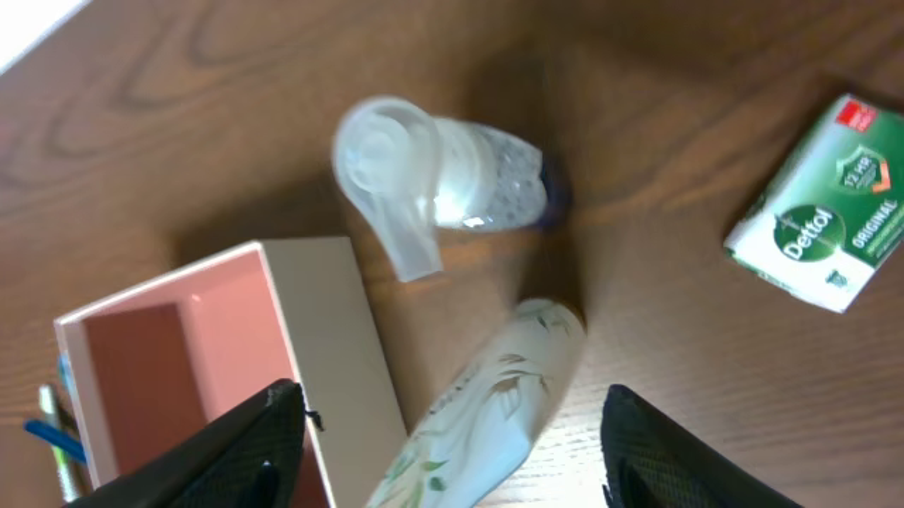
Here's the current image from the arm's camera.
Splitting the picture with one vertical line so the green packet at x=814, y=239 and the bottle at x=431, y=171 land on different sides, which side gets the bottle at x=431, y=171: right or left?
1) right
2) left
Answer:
2
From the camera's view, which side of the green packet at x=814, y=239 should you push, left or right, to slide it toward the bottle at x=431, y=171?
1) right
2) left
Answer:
1
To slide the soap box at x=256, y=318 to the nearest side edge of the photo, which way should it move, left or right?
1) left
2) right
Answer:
1
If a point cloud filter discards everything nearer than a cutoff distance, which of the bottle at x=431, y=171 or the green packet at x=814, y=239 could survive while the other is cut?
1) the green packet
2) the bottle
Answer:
1
